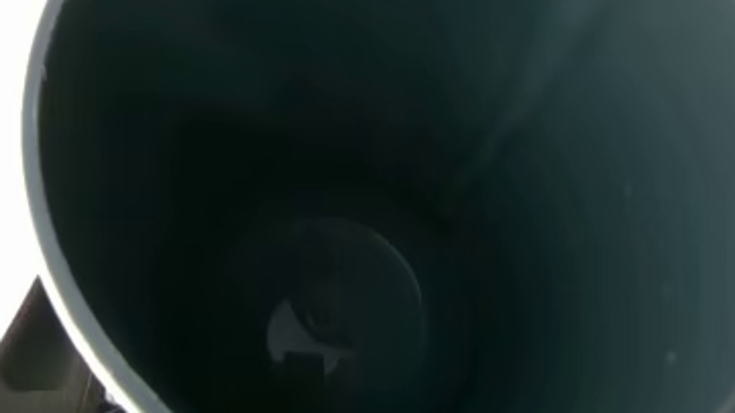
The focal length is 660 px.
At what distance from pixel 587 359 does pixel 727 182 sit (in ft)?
0.098

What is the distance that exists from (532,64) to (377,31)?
0.078ft

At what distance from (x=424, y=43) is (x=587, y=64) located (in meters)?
0.025

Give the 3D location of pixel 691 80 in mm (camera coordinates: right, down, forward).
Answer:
(36, -14, 79)

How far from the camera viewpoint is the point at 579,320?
99 mm

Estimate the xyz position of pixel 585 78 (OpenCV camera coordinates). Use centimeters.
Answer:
(2.9, -1.7, 9.3)

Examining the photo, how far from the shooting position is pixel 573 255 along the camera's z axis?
0.340ft

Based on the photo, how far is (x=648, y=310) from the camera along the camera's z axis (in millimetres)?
84

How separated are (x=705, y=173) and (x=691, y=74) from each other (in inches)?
0.44

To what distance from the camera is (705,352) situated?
0.070 meters

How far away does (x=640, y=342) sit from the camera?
0.082 metres

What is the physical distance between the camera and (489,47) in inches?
3.97

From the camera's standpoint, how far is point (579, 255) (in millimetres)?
102

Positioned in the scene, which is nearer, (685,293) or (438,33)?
(685,293)

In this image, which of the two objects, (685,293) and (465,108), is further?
(465,108)

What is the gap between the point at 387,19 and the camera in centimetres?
10.2
